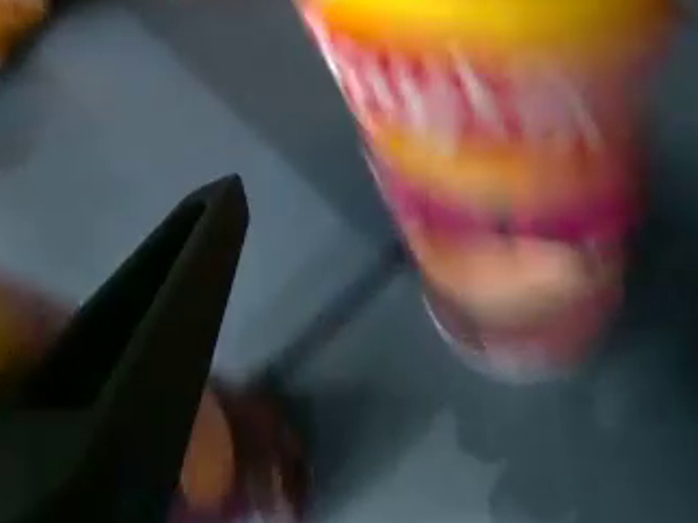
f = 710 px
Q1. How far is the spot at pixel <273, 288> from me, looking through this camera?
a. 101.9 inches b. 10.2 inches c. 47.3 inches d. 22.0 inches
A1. b.

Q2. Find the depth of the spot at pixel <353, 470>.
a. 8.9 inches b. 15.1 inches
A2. a.

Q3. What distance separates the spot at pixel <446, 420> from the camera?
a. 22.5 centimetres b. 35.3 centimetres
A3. a.

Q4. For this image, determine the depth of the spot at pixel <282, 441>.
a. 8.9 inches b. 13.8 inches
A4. a.

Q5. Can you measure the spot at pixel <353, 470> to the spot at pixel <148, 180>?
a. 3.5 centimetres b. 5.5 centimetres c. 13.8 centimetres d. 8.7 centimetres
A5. c.

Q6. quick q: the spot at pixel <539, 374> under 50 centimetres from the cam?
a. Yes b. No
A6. a.

